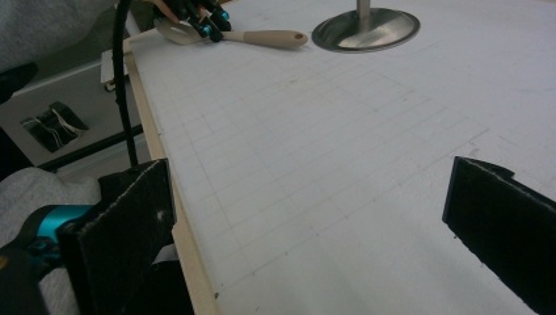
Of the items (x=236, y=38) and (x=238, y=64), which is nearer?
(x=238, y=64)

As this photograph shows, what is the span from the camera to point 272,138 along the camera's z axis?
0.27 meters

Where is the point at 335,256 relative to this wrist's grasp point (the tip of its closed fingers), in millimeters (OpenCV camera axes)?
(26, 52, 61)

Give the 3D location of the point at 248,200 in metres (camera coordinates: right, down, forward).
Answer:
(-0.022, 0.033, 0.220)

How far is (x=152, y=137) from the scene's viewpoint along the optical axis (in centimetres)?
31.1

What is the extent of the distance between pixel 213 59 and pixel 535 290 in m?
0.43

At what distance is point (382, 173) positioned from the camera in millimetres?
213

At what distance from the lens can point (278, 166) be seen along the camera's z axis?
24.0 centimetres

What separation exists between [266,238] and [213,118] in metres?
0.17

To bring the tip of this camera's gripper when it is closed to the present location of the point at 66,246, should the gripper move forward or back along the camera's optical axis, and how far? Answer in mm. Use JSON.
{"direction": "back", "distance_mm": 59}

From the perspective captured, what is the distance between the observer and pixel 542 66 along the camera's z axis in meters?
0.27

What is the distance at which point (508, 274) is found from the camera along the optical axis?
0.07 metres

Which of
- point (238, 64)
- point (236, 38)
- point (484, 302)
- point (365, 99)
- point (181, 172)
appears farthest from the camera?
point (236, 38)

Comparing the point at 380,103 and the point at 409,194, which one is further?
the point at 380,103

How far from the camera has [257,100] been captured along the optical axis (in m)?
0.32

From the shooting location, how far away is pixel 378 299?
15.0 centimetres

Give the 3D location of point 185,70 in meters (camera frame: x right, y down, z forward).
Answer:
(-0.136, -0.129, 0.420)

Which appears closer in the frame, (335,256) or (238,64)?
(335,256)

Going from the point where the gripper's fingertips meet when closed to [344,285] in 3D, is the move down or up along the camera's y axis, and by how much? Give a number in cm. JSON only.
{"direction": "down", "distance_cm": 6.3}

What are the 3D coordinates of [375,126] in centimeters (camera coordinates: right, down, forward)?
(8.7, -2.8, 25.3)

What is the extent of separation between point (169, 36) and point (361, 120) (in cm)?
40.0

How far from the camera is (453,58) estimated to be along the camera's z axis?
31.1 cm

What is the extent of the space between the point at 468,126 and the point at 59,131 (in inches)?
77.45

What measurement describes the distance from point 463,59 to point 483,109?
0.309 feet

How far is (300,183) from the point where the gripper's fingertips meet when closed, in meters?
0.11

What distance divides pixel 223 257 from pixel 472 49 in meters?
0.34

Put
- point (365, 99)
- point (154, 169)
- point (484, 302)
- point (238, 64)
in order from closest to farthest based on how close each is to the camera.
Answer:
point (154, 169), point (484, 302), point (365, 99), point (238, 64)
